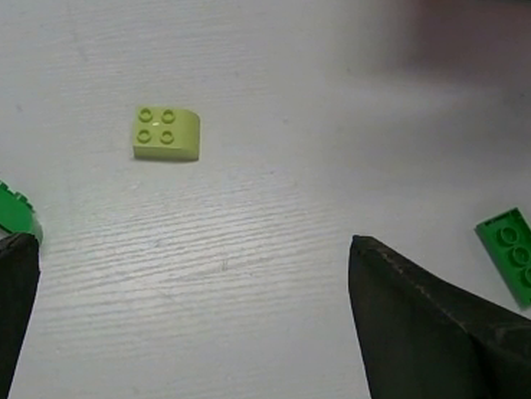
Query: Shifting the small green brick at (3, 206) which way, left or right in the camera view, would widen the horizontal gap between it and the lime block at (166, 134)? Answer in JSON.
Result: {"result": "left"}
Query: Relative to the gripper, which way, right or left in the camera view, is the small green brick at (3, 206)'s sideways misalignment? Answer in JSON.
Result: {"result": "left"}
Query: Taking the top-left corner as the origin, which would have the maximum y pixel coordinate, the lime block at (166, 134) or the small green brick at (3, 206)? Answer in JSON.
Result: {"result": "the small green brick"}
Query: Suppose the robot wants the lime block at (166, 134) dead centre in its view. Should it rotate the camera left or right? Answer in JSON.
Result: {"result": "left"}
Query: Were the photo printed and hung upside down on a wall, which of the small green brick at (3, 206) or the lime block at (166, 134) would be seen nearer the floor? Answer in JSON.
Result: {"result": "the lime block"}
